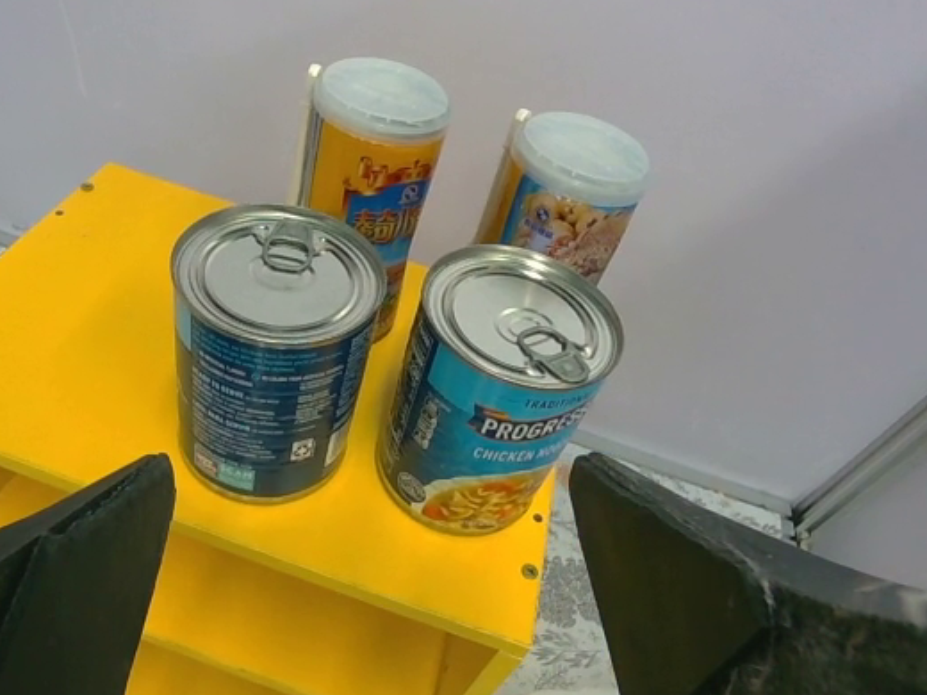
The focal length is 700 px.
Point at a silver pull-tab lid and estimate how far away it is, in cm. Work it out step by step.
Location: (566, 364)
Edge pixels: (521, 332), (589, 375)
Size in the image = sqrt((589 - 521)**2 + (375 - 332)**2) = 80 px
Real size ~ 3.2 cm
Distance = focal length * real size / size in the image = 700 * 3.2 / 80 = 28.0 cm
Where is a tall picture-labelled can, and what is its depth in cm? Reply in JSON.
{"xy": [375, 111], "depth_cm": 31.3}
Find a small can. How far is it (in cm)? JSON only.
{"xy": [517, 339], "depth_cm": 28.2}
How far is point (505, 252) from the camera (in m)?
0.316
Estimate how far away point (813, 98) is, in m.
0.567
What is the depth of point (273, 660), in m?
0.433
